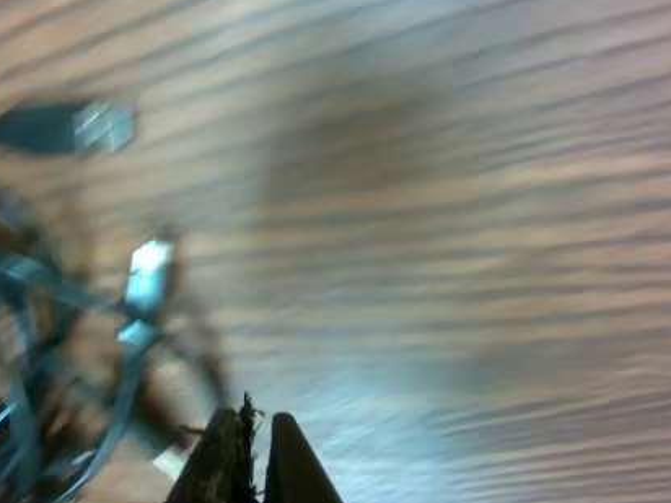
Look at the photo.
pixel (x=101, y=324) z distance from camera = 16.8 centimetres.
deeper object, pixel (x=65, y=384) vs pixel (x=90, y=38) = Pixel (x=65, y=384).
est. distance pixel (x=124, y=223) to pixel (x=65, y=433) = 8.5 centimetres.
which nearer pixel (x=65, y=433) vs pixel (x=494, y=192) = Pixel (x=494, y=192).
sensor-to-pixel (x=398, y=43) distance = 14.2 centimetres.
